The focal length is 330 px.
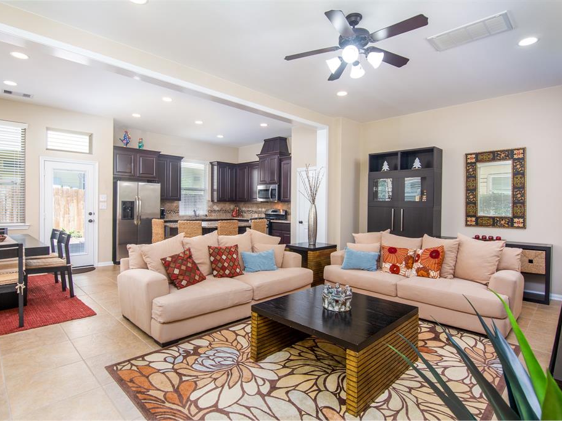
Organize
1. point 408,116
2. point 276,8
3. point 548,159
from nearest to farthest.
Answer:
1. point 276,8
2. point 548,159
3. point 408,116

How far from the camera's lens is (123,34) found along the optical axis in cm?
315

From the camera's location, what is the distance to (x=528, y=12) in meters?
2.74

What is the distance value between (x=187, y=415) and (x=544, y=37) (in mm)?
4311

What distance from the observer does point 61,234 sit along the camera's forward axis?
4.42m

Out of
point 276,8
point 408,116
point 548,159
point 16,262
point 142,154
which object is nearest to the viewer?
point 276,8

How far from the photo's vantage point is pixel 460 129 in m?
5.17

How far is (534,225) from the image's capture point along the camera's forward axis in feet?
14.9

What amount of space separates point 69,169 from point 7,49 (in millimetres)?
2611

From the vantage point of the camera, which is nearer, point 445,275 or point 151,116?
point 445,275

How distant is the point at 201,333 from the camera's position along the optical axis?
3118mm

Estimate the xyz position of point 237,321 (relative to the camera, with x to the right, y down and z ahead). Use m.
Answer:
(-0.44, 1.13, 3.39)

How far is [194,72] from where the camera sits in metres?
3.92

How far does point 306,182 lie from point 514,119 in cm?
332

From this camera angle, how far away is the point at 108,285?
4.86 m

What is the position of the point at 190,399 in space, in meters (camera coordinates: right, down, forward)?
(-0.57, 1.20, 2.10)

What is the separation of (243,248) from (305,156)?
2.84 metres

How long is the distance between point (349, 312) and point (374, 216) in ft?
10.9

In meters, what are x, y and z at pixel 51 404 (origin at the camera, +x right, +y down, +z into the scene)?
(-1.42, 1.20, 2.04)

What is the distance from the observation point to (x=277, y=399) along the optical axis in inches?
83.3

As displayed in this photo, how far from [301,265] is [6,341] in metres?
3.17

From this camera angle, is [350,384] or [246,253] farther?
[246,253]

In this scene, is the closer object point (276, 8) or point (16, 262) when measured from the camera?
point (276, 8)
